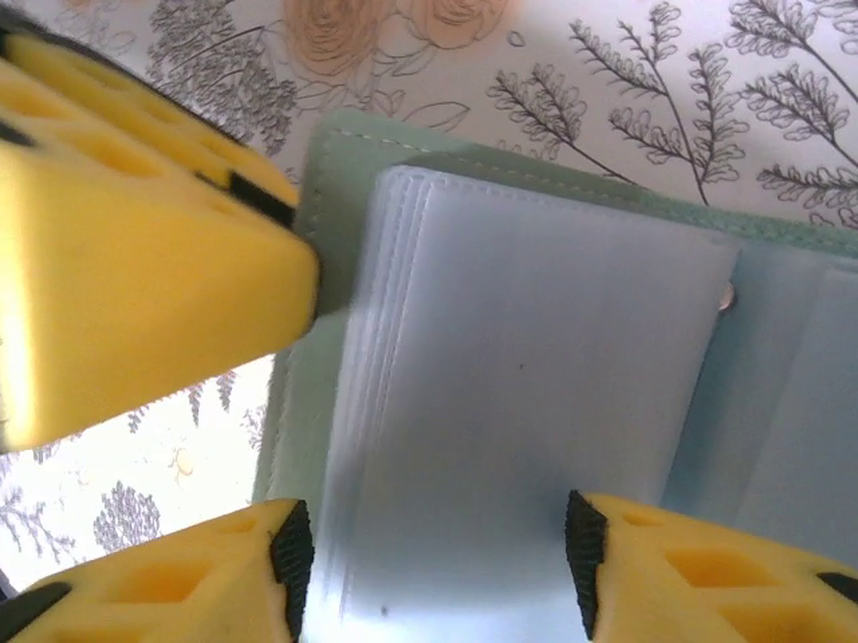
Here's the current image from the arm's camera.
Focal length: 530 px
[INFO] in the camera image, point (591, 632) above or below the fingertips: Below
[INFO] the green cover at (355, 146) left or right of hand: Left
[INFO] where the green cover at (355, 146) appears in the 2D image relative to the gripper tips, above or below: Above
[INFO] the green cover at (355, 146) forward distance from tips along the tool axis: 0.015 metres
